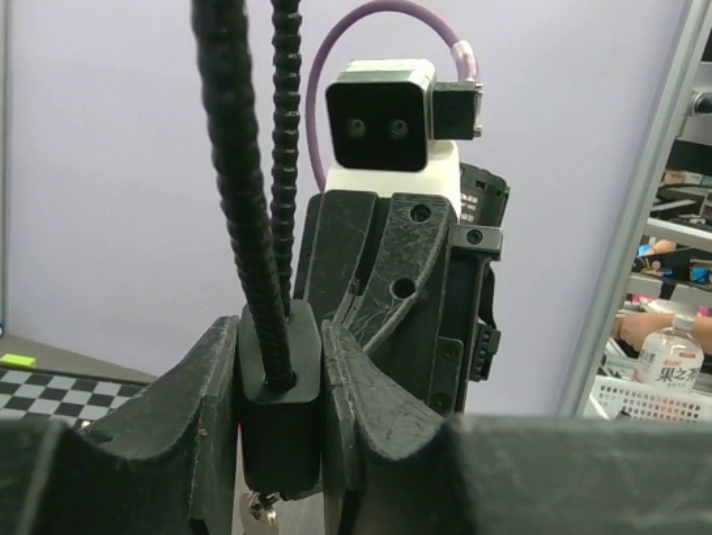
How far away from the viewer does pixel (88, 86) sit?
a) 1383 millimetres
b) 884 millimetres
b
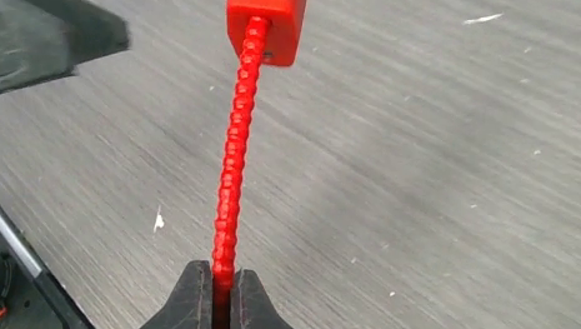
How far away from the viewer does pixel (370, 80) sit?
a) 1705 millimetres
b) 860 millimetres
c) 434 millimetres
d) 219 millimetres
c
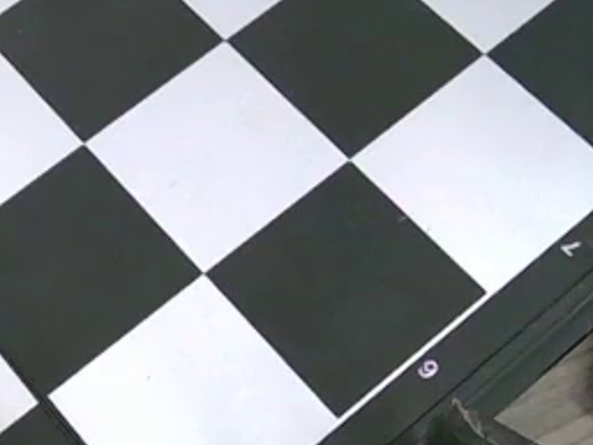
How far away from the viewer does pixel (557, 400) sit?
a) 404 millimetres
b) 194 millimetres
b
